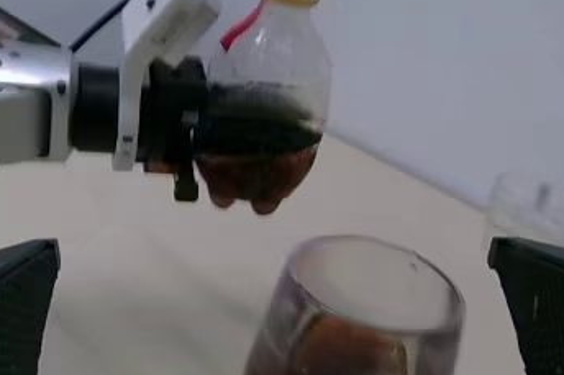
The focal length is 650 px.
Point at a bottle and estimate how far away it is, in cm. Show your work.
Position in the image: (259, 131)
Opposite edges: (209, 71), (328, 94)
Size in pixels = sqrt((328 - 209)^2 + (94 - 71)^2) = 121 px
Actual size: about 6.3 cm
Distance = focal length * actual size / size in pixels = 650 * 6.3 / 121 = 33.8 cm
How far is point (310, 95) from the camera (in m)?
0.33
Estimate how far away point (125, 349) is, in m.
0.42
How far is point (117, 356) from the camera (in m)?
0.41
